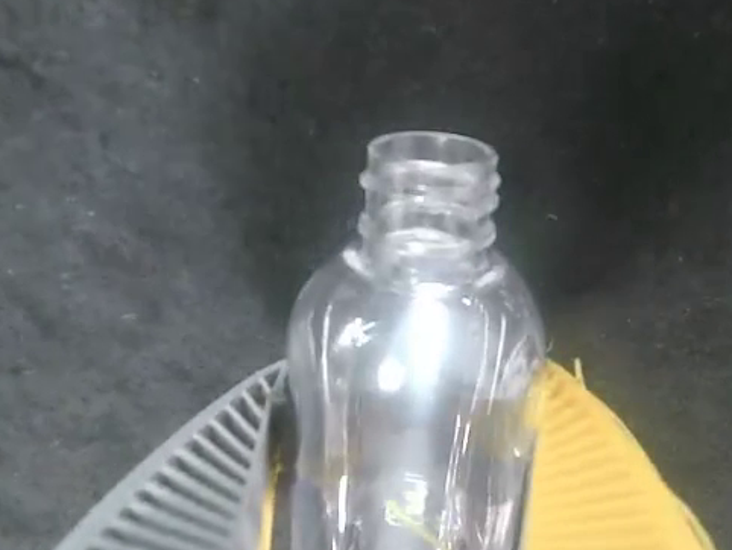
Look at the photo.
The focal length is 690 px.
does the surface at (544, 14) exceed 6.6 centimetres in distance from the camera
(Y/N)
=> Y
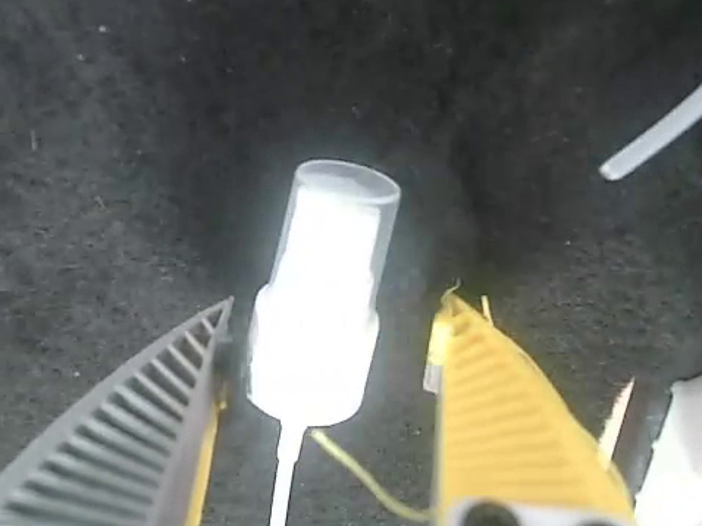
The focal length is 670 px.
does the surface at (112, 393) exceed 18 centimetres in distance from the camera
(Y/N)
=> N
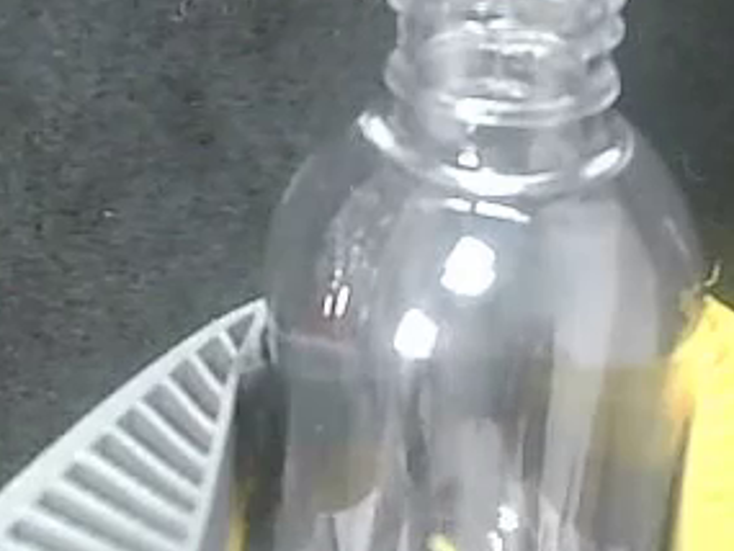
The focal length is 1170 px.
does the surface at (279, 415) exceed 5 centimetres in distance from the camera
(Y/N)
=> Y
